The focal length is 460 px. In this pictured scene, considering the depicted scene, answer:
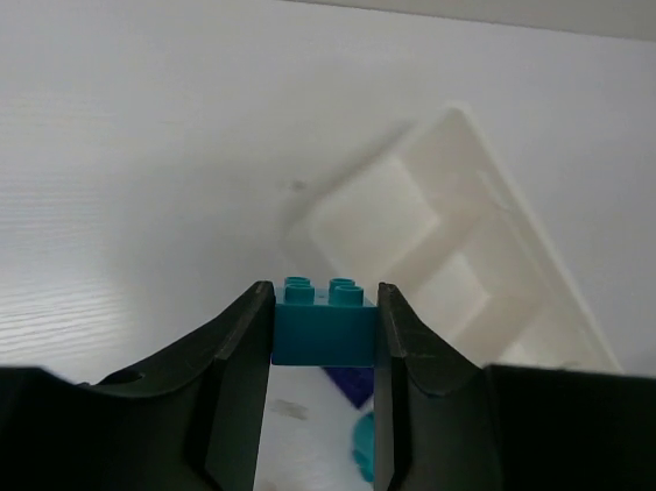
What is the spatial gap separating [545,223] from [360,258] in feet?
0.678

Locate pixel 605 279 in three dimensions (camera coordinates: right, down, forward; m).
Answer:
(0.293, 0.036, 0.475)

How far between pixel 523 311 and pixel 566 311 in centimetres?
3.1

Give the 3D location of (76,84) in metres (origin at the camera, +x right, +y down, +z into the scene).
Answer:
(-0.161, -0.103, 0.291)

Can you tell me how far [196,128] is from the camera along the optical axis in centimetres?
31.9

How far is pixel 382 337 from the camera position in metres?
0.097

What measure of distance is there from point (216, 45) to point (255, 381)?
27.8 centimetres

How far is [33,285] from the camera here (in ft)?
0.916

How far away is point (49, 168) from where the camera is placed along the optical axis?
28.5 cm

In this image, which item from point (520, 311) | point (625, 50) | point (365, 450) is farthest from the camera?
point (625, 50)

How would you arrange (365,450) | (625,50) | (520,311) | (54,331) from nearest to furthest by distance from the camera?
(54,331)
(365,450)
(520,311)
(625,50)

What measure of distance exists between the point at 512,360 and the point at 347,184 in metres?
0.225

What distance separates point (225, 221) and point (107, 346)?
4.38 inches

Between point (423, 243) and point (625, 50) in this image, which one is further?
point (625, 50)

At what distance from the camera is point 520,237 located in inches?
13.20

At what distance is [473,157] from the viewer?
0.317m

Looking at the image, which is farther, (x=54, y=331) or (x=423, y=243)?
(x=423, y=243)

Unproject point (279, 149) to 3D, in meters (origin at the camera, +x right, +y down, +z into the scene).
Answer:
(-0.036, -0.072, 0.342)

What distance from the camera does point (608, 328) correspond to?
475mm

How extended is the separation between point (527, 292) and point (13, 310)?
0.365 metres

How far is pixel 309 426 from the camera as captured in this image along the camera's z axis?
344mm

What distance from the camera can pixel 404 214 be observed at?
382 mm

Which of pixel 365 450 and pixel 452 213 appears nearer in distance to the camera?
pixel 365 450
